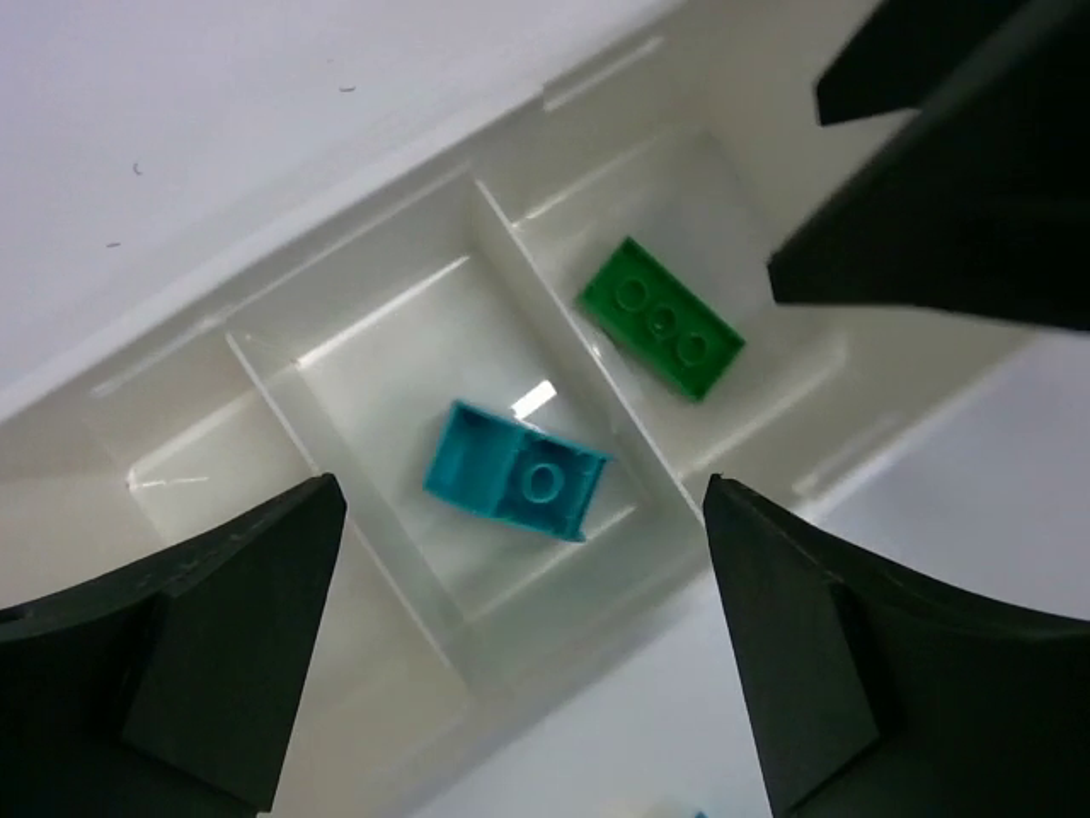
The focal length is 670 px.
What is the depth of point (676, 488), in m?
0.202
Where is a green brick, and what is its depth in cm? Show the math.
Pixel: (641, 305)
Edges: (601, 269), (720, 374)
Size in the image = √((720 − 601)² + (374 − 269)²) = 159 px
True size ≈ 6.2 cm
Depth = focal length × true size / size in the image = 670 × 6.2 / 159 = 26.1 cm
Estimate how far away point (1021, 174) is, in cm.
10.8
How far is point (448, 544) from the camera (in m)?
0.257
